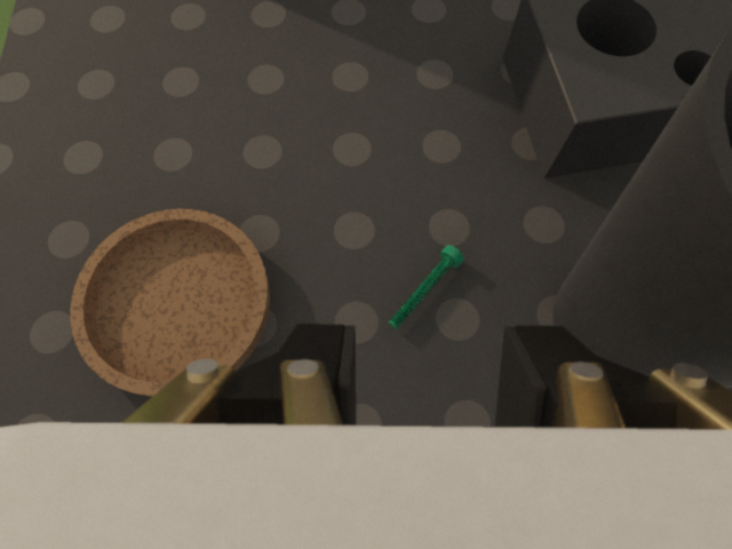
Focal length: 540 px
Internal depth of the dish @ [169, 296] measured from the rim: 0.7 centimetres
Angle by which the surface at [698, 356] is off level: 85 deg
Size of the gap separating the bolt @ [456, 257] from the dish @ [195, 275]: 3.9 centimetres
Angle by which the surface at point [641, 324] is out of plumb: 6 deg
